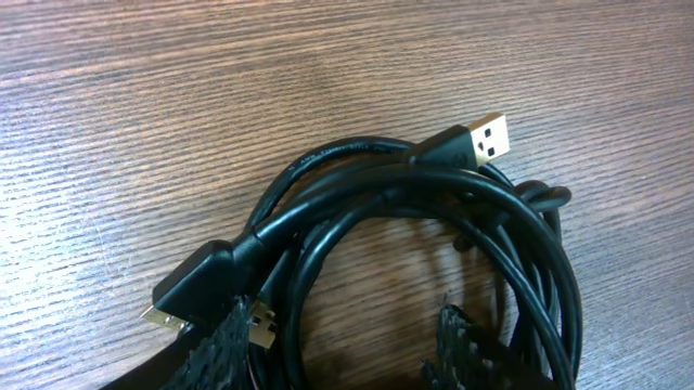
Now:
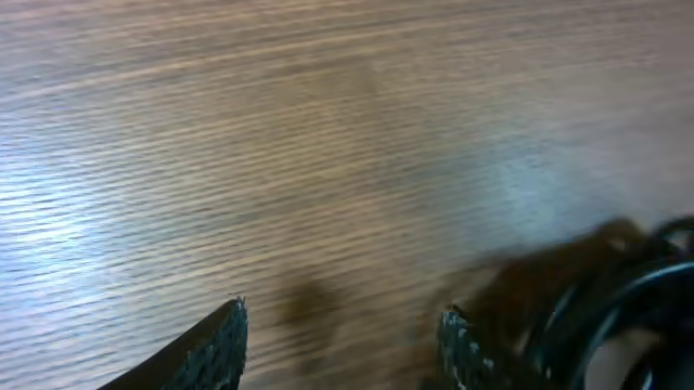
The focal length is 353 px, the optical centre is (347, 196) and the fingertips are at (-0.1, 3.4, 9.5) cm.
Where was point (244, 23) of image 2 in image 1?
[191, 20]
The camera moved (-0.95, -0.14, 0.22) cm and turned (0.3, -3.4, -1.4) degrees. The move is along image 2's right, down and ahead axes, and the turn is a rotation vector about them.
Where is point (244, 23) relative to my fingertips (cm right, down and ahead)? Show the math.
In image 1: (191, 20)
Lens distortion: small
Corrected for the turn = (191, 20) rotated by (-0.3, 3.4, 1.4) degrees = (220, 23)
Shift in x = 220 - 244 = -24 px
Pixels from centre = 220 - 347 = -127 px
Depth = (focal length × move right - pixels from centre × move ahead) / shift = (353 × (-0.95) - (-127) × 0.22) / (-24) = (-335.35 - (-27.94)) / (-24) = -307.41 / (-24) = 12.8 cm
Right of the camera = (x - centre x) × depth / focal length = (244 - 347) × 12.8 / 353 = -3.7 cm
Down from the camera = (y - centre y) × depth / focal length = (23 - 196) × 12.8 / 353 = -6.3 cm
From the fingertips = (right, down, depth) - fingertips = (-3.7, -6.3, 12.8) - (-0.1, 3.4, 9.5) = (-3.6, -9.7, 3.3) cm
Would the fingertips close on that exact spot? no
